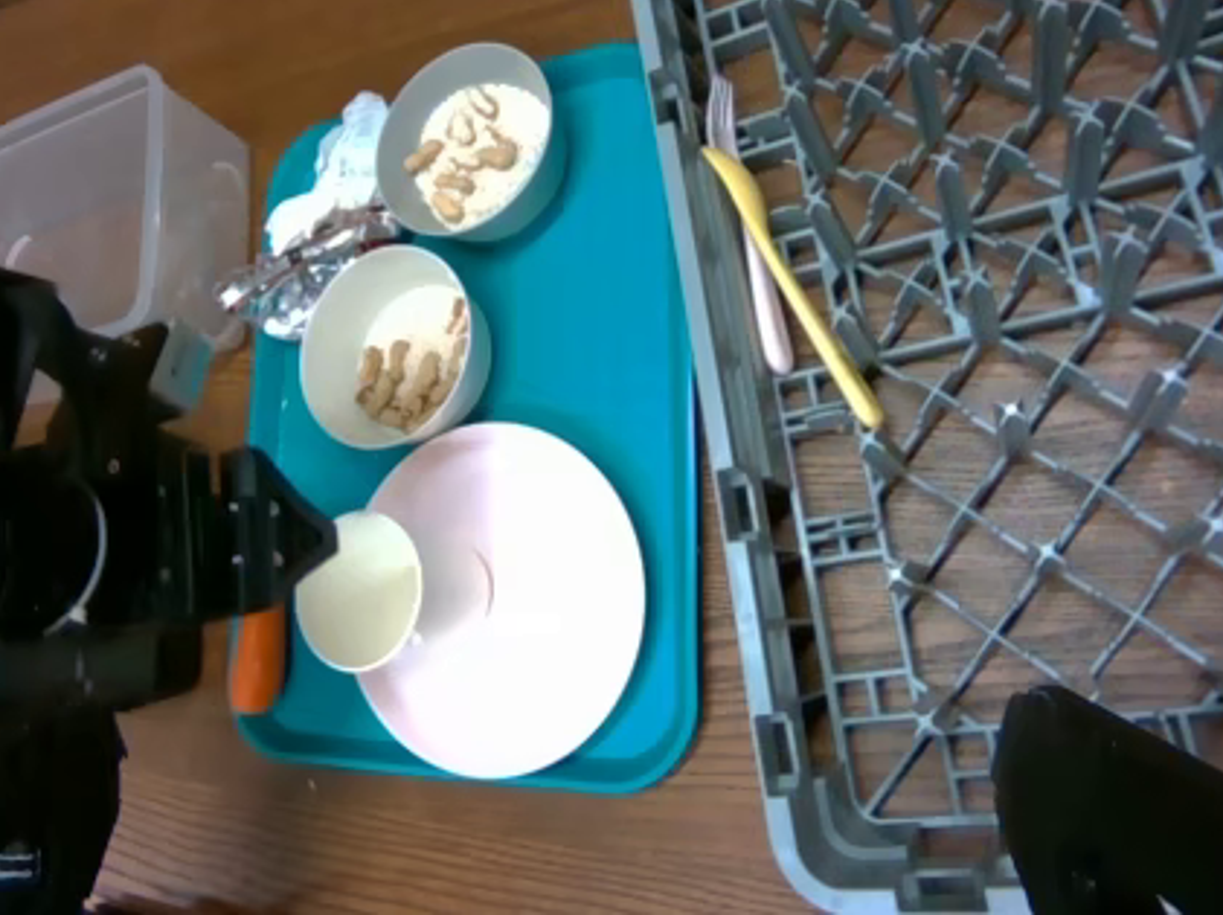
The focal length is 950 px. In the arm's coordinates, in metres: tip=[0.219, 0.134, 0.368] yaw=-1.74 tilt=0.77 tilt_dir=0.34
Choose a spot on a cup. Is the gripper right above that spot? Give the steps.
Cup: pixel (393, 596)
Going straight down, the gripper lands at: (913, 632)
Error right in the picture ≈ -0.229 m
Error up in the picture ≈ 0.015 m
Picture right, in the arm's axes = (cos(yaw), sin(yaw)) = (cos(-1.74), sin(-1.74)) = (-0.168, -0.986)
Picture up, in the arm's axes = (-sin(yaw), cos(yaw)) = (0.986, -0.168)
Move = error right × picture right + error up × picture up = -0.229 × (-0.168, -0.986) + 0.015 × (0.986, -0.168) = (0.053, 0.223) m
Goal = tip + move = (0.219, 0.134) + (0.053, 0.223) = (0.272, 0.357) m
Distance to move = √(0.053² + 0.223²) = 0.229 m
Lined up (within 0.02 m)? 0.229 ≥ 0.02, so no
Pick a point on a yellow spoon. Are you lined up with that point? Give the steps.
Yellow spoon: pixel (733, 175)
Going straight down, the gripper lands at: (913, 632)
Error right in the picture ≈ -0.060 m
Error up in the picture ≈ 0.210 m
Picture right, in the arm's axes = (cos(yaw), sin(yaw)) = (cos(-1.74), sin(-1.74)) = (-0.168, -0.986)
Picture up, in the arm's axes = (-sin(yaw), cos(yaw)) = (0.986, -0.168)
Move = error right × picture right + error up × picture up = -0.060 × (-0.168, -0.986) + 0.210 × (0.986, -0.168) = (0.217, 0.024) m
Goal = tip + move = (0.219, 0.134) + (0.217, 0.024) = (0.436, 0.158) m
Distance to move = √(0.217² + 0.024²) = 0.218 m
Lined up (within 0.02 m)? 0.218 ≥ 0.02, so no
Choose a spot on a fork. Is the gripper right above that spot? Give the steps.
Fork: pixel (721, 106)
Going straight down, the gripper lands at: (913, 632)
Error right in the picture ≈ -0.073 m
Error up in the picture ≈ 0.265 m
Picture right, in the arm's axes = (cos(yaw), sin(yaw)) = (cos(-1.74), sin(-1.74)) = (-0.168, -0.986)
Picture up, in the arm's axes = (-sin(yaw), cos(yaw)) = (0.986, -0.168)
Move = error right × picture right + error up × picture up = -0.073 × (-0.168, -0.986) + 0.265 × (0.986, -0.168) = (0.274, 0.027) m
Goal = tip + move = (0.219, 0.134) + (0.274, 0.027) = (0.493, 0.161) m
Distance to move = √(0.274² + 0.027²) = 0.275 m
Lined up (within 0.02 m)? 0.275 ≥ 0.02, so no
